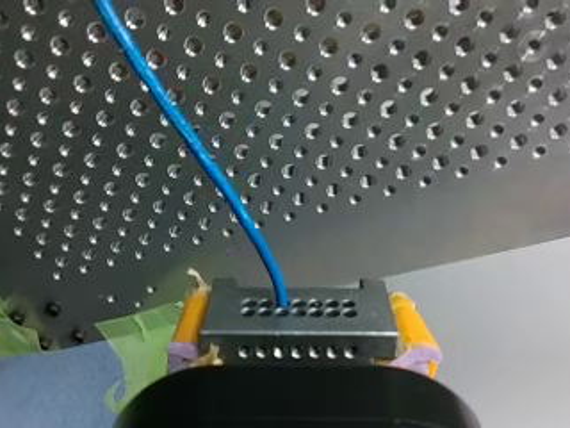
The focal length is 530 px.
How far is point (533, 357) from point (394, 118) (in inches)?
9.42

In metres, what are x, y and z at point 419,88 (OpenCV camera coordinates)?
(0.066, -0.062, 0.265)

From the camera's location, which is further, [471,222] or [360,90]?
[471,222]

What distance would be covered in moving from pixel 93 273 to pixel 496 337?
0.932 ft

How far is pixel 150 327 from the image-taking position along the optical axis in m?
0.379

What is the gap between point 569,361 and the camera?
40.2cm

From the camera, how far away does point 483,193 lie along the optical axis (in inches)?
11.91

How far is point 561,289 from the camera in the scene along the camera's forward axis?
349 millimetres

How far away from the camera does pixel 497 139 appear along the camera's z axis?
281 mm

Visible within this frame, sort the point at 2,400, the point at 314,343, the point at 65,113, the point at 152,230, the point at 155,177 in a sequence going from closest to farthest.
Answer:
the point at 314,343
the point at 65,113
the point at 155,177
the point at 152,230
the point at 2,400

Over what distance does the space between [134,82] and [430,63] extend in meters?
0.144

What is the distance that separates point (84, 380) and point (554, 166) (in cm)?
45.8

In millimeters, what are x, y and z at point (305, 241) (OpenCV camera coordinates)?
(13, 17, 327)

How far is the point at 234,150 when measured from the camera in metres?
0.289

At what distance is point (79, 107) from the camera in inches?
10.96

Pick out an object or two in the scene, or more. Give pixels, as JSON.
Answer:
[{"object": "black connector", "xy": [296, 321]}, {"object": "blue cable", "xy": [193, 138]}]

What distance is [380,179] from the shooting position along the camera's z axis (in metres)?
0.298

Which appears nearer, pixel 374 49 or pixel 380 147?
pixel 374 49
